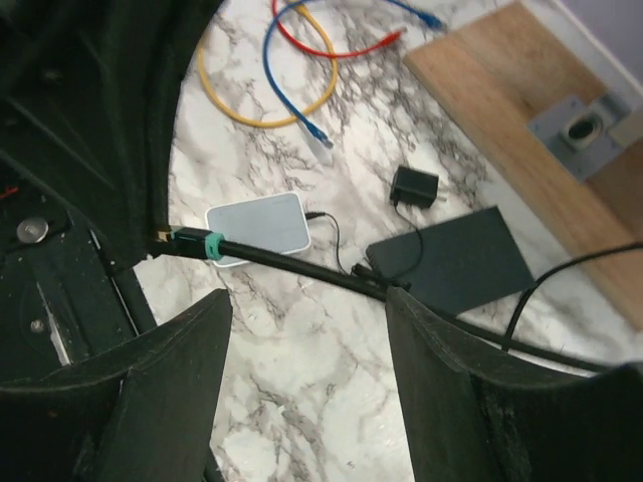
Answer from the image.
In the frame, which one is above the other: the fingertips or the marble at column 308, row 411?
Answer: The fingertips
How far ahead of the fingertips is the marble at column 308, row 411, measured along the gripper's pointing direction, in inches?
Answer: About 1.6 in
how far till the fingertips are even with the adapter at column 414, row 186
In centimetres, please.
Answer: About 25.2 cm
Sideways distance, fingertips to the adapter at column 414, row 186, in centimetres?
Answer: Right by 10.9 cm
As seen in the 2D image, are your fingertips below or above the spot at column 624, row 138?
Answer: Below
